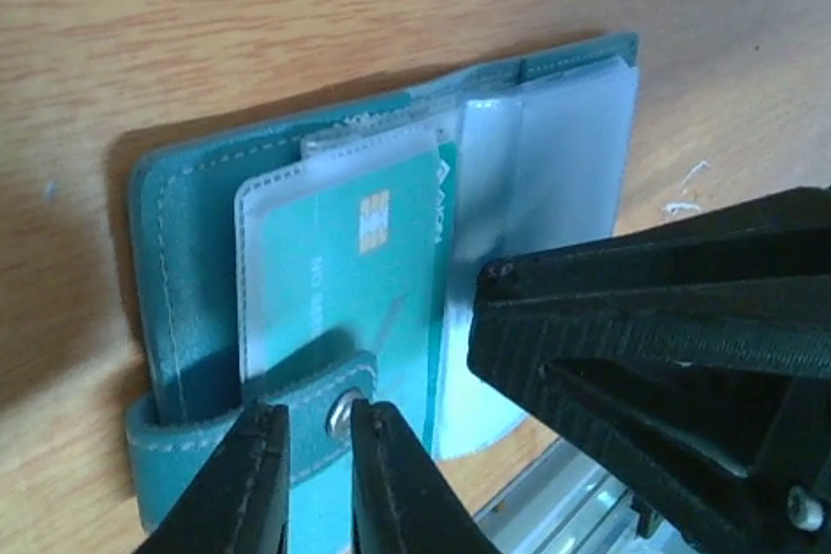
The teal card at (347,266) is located 35 millimeters from the end effector's fingertips.
